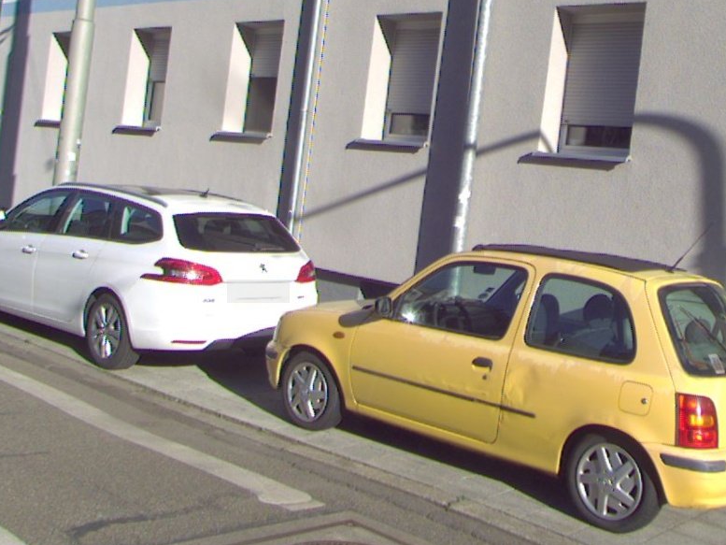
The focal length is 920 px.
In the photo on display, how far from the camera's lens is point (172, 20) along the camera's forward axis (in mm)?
13782

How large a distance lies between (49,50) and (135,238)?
9645 mm

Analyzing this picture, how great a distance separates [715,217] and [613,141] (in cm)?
170

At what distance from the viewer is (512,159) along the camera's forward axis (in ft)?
31.2

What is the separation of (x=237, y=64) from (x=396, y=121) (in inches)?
111

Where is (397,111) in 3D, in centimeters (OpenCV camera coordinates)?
(44, -188, 1114)

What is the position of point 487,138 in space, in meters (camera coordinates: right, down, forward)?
(1.34, -1.38, 9.76)

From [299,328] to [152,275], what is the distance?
1611mm

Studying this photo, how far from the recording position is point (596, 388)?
16.2 ft

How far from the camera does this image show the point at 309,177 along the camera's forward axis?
38.0 feet

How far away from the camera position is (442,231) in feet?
33.2

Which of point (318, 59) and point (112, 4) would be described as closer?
point (318, 59)

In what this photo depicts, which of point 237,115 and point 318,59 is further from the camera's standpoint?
point 237,115

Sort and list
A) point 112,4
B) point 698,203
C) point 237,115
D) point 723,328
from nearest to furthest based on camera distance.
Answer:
point 723,328, point 698,203, point 237,115, point 112,4

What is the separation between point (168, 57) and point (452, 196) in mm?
6377

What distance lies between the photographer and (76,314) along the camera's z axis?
8206 millimetres

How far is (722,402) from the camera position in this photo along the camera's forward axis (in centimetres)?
472

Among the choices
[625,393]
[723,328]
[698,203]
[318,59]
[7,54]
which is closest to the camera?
[625,393]

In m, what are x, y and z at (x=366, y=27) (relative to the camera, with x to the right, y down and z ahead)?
(0.06, -2.83, 11.00)

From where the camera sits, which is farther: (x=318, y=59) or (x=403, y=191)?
(x=318, y=59)

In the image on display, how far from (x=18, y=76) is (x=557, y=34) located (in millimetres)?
11309

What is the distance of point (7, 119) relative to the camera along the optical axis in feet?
56.9

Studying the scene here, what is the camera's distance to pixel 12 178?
1696cm
